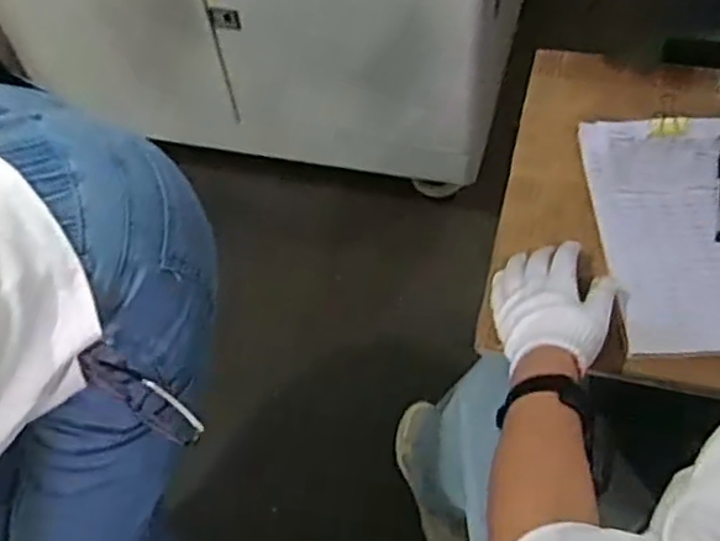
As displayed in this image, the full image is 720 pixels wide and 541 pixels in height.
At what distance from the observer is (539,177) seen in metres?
0.809

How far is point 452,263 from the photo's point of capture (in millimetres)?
1536

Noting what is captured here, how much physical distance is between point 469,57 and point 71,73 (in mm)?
727

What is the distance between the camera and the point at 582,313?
2.098ft

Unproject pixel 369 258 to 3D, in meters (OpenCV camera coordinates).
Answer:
(0.021, -0.025, 1.538)

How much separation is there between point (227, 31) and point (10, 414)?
0.948m

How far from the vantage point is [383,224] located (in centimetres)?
154.3

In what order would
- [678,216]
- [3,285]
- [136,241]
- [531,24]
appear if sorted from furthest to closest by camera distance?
[531,24] → [678,216] → [136,241] → [3,285]

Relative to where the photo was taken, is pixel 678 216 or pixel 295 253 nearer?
pixel 678 216

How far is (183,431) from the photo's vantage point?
2.040 ft

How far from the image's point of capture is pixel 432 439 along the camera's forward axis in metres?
1.070

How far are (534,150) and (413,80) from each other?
56.0 cm

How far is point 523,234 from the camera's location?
764 mm

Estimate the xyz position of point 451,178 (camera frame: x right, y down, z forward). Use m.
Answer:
(0.184, -0.186, 1.480)

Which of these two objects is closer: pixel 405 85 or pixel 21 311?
pixel 21 311

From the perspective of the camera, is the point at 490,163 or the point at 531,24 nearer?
the point at 531,24

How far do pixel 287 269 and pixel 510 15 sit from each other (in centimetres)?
65.3

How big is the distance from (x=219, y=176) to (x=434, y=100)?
47.2 cm

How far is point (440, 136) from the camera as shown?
1423 millimetres

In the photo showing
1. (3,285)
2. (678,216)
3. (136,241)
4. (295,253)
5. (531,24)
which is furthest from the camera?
(295,253)

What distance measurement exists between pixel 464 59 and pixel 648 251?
0.668 m

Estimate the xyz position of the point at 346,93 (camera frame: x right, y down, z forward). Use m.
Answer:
(-0.025, -0.333, 1.381)

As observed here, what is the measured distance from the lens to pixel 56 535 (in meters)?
0.641
